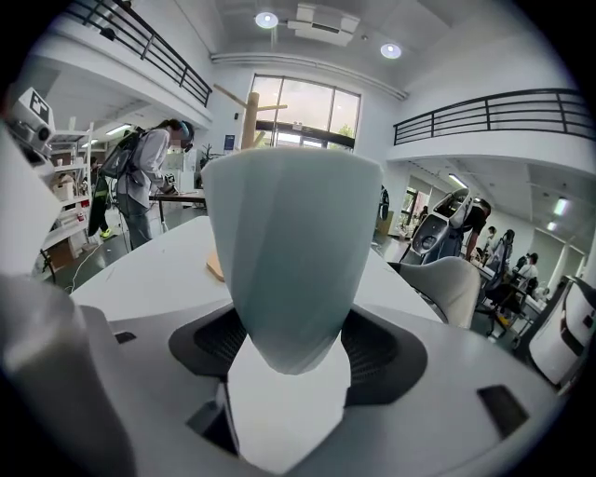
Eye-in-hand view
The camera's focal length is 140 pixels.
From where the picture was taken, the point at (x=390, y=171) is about 3.9 m away.
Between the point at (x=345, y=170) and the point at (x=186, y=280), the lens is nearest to the point at (x=345, y=170).
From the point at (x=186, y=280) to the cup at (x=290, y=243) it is 0.3 m.
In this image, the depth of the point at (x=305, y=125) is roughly 3.7 m.
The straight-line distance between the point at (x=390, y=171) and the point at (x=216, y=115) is 5.7 m.
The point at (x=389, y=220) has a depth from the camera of 4.3 m.
